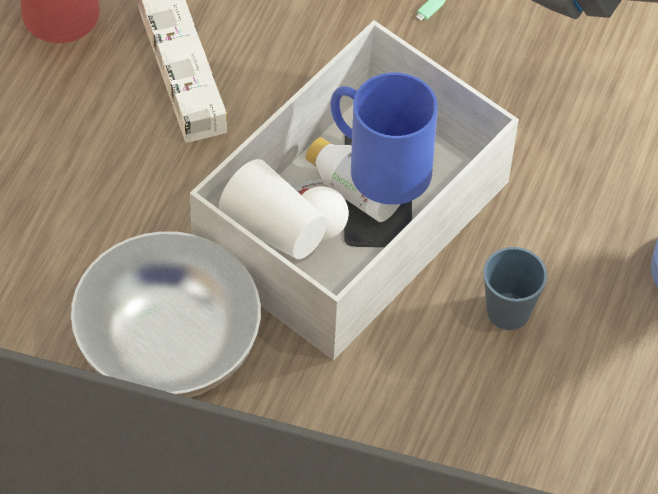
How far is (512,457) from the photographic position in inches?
99.39

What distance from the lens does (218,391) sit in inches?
100.62

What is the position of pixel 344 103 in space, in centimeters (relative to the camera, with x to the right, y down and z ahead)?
(1.7, -16.0, 272.9)

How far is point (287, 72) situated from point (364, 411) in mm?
441

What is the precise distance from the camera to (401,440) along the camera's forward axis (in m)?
2.53

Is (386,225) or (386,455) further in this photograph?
(386,225)

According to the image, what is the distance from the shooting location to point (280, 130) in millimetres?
2627

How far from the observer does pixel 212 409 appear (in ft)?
6.45

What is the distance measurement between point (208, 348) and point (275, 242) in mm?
144

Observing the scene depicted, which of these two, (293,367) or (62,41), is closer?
(293,367)

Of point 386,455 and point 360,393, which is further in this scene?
point 360,393

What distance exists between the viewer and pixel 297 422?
99.95 inches

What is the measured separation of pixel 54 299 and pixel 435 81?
0.47 m

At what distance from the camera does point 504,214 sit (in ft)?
8.80

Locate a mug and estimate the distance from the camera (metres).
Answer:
(387, 156), 2.539 metres

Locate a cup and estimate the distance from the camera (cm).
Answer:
[272, 210], 251.5 cm

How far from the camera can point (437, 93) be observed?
267.2 centimetres

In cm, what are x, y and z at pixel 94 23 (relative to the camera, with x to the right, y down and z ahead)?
(-26.8, -25.5, 279.9)

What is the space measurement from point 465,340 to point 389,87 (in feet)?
0.92
